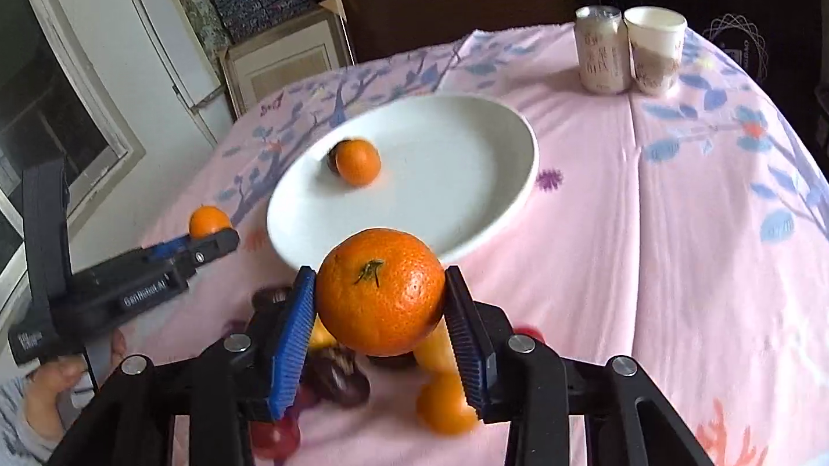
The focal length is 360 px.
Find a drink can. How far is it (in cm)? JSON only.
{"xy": [603, 47], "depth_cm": 30.2}
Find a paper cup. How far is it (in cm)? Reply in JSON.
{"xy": [655, 29], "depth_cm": 24.7}
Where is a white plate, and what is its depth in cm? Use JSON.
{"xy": [460, 160], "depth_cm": 33.9}
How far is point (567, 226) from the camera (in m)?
0.239
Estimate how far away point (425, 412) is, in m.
0.158
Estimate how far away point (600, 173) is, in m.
0.262
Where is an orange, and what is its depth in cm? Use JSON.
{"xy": [380, 283], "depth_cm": 10.2}
